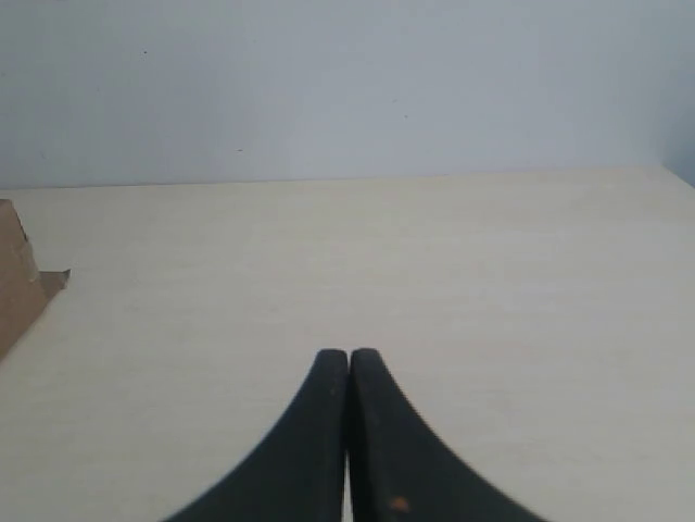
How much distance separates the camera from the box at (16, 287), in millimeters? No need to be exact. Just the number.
421

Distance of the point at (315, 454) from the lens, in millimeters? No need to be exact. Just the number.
76

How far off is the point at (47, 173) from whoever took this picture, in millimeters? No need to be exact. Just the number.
671

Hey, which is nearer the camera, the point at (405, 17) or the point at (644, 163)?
point at (405, 17)

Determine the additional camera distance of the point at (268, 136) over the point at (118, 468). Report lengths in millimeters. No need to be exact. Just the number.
325

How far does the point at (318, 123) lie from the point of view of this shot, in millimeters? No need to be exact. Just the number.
642

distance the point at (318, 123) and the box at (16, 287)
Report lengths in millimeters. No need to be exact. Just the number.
361

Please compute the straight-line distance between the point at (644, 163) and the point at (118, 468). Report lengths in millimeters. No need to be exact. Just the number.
670

